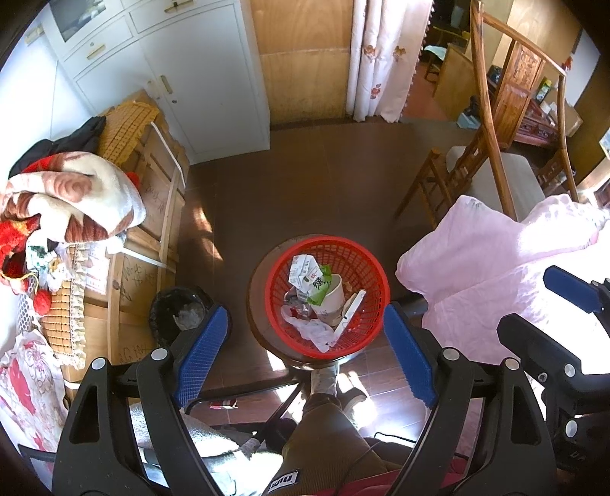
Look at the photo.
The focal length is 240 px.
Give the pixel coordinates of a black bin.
<175, 313>
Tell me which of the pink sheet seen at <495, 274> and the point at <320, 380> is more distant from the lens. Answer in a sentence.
Comparing the pink sheet seen at <495, 274> with the point at <320, 380>, the object at greater depth is the point at <320, 380>.
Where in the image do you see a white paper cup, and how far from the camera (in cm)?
<331, 301>, 41.4 cm
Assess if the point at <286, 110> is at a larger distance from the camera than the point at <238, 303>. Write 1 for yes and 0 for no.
1
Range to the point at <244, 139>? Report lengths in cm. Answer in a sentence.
The distance from the camera to the point at <244, 139> comes out to 112.7 cm.
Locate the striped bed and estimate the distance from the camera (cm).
I don't see a striped bed.
